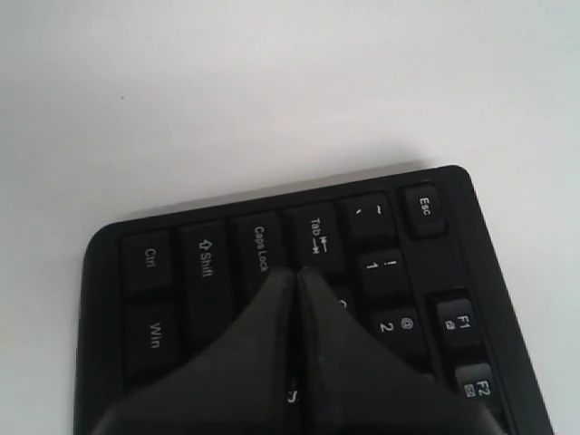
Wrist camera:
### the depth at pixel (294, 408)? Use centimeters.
13.3

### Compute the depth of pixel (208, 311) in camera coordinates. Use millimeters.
143

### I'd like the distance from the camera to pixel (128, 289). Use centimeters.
14.8

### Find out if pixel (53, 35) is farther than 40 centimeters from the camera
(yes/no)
no

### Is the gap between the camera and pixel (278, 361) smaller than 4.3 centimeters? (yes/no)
no

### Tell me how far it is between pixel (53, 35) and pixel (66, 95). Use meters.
0.032

